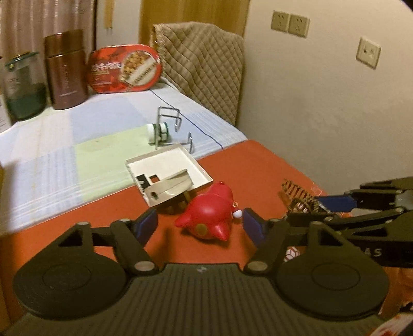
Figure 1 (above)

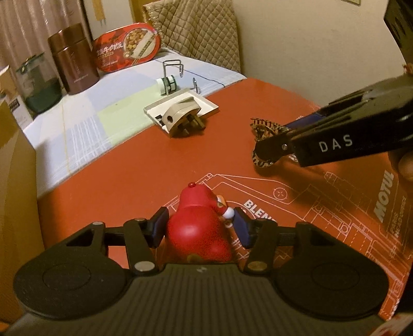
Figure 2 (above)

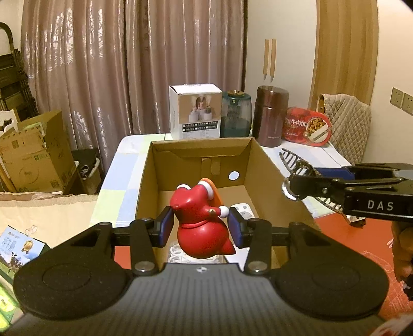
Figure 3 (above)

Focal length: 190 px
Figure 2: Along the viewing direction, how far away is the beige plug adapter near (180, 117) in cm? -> About 23 cm from the camera.
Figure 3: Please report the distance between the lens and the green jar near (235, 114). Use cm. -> Close to 58 cm.
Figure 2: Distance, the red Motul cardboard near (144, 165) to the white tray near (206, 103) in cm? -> Estimated: 14 cm.
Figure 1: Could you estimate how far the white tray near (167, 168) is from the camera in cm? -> Depth: 26 cm.
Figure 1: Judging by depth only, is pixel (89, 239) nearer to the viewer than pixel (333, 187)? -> Yes
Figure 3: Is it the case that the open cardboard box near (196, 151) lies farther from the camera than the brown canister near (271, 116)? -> No
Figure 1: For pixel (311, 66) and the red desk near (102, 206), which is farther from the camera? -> It would be pixel (311, 66).
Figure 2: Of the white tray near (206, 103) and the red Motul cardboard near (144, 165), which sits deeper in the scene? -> The more distant is the white tray.
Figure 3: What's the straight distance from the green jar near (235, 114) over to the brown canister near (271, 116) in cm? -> About 12 cm.
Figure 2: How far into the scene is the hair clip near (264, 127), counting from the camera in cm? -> Looks like 17 cm.
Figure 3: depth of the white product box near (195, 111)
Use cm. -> Close to 53 cm.
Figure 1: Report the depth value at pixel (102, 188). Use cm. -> Roughly 22 cm from the viewpoint.
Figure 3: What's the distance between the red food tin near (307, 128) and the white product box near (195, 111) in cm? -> approx 42 cm
